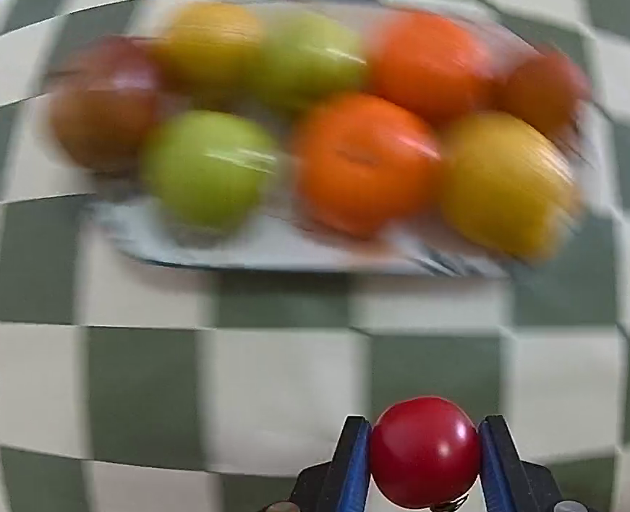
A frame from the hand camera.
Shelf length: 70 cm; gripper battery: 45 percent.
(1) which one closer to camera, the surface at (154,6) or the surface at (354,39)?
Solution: the surface at (354,39)
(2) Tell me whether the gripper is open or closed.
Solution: The gripper is closed around a round red object.
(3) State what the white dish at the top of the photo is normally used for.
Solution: Holding or serving food
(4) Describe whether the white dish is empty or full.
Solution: The dish is full of fruit.
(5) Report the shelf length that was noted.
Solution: 70 cm
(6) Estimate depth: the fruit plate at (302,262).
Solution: 21.8 cm
